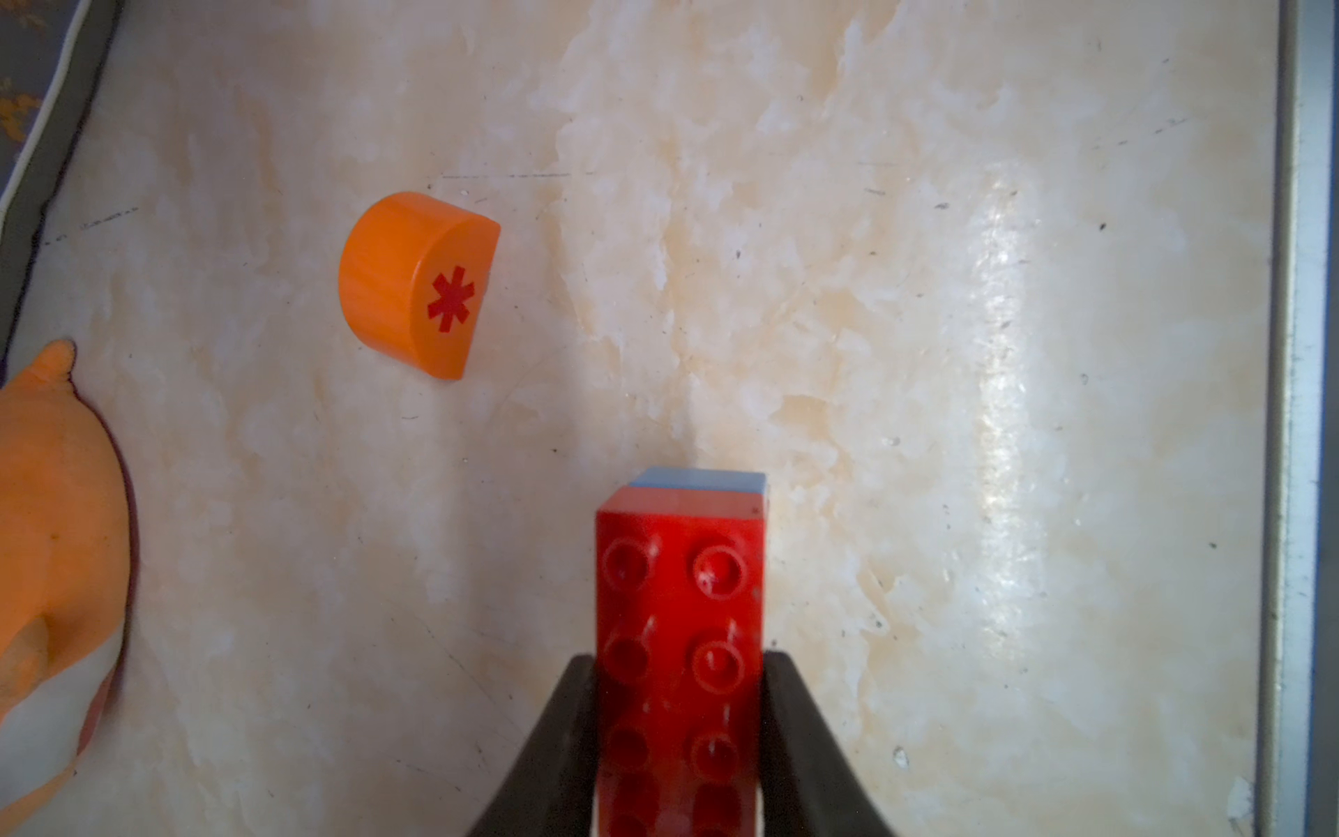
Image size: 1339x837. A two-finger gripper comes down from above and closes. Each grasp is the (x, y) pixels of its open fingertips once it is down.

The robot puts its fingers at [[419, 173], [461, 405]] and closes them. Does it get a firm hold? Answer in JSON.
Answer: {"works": true}

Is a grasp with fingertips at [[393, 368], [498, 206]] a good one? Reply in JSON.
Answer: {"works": true}

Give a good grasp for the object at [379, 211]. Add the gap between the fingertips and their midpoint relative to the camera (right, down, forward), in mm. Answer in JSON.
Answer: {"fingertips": [[416, 389], [459, 180]], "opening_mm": 80, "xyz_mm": [-97, -47, 190]}

